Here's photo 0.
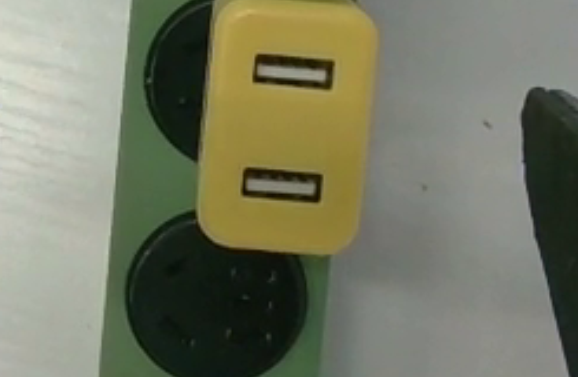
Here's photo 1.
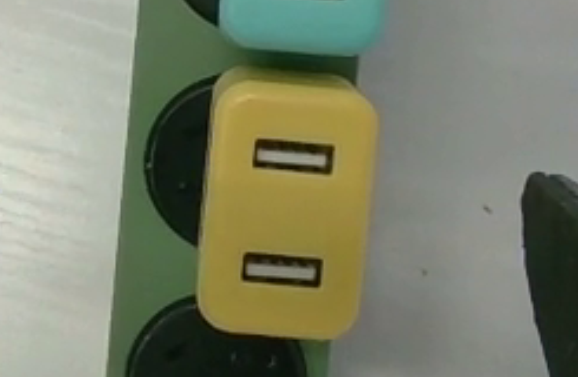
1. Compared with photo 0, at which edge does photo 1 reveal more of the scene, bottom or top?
top
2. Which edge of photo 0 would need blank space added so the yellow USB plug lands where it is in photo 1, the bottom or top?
top
